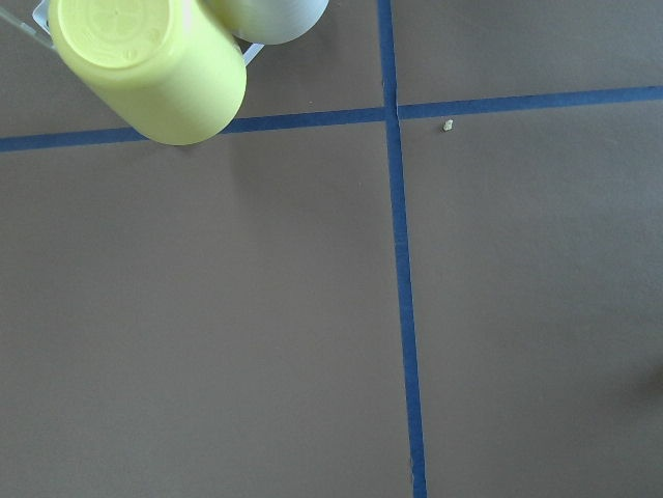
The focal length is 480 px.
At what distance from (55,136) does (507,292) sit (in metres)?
0.342

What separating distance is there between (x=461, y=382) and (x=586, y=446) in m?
0.104

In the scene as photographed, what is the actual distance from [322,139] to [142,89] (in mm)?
165

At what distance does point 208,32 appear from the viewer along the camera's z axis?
20.9cm

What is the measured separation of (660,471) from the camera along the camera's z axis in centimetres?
35.1

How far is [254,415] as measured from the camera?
0.350m

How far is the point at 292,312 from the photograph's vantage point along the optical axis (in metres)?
0.348

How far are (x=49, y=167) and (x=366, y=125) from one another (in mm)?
229

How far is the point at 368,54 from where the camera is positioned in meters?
0.342

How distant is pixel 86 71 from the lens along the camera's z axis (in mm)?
187

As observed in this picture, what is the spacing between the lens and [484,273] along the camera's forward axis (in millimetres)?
346

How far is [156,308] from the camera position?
0.348 meters

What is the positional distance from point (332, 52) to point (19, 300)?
0.287 metres

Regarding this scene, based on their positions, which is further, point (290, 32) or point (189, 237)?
point (189, 237)

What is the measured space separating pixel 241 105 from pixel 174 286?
0.454ft

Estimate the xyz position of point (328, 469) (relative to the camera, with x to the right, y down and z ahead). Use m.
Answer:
(-0.002, 0.159, 0.351)

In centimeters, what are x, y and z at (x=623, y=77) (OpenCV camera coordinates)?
(20.7, -12.4, 34.2)

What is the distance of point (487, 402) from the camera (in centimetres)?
34.9

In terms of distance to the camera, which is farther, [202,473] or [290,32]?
[202,473]

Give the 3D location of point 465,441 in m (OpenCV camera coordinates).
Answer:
(0.097, 0.138, 0.350)

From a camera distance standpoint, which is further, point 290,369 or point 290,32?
point 290,369
